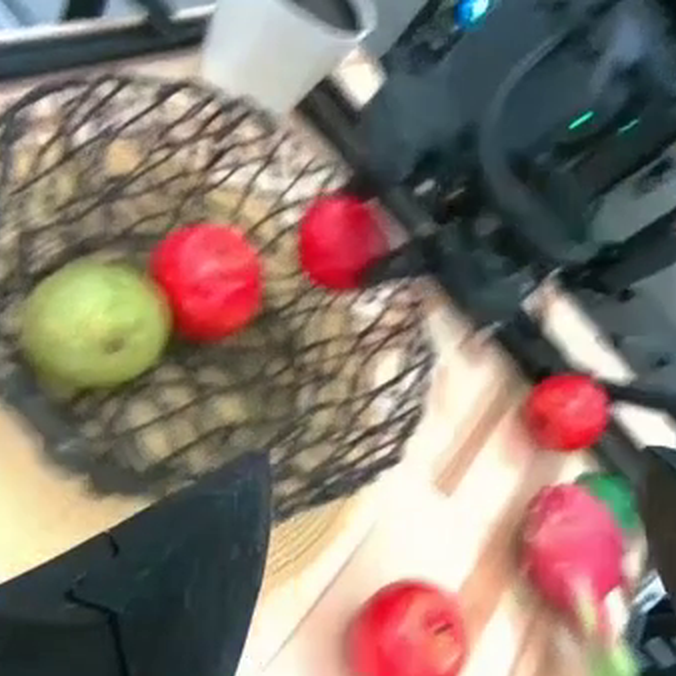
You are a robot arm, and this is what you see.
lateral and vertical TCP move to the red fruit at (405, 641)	1 centimetre to the left and 25 centimetres down
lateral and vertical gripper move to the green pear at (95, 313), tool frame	18 centimetres to the left and 4 centimetres down
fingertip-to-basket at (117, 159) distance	44 centimetres
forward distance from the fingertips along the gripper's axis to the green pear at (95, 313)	26 centimetres
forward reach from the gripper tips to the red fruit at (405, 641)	24 centimetres
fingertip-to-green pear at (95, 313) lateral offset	18 centimetres to the left
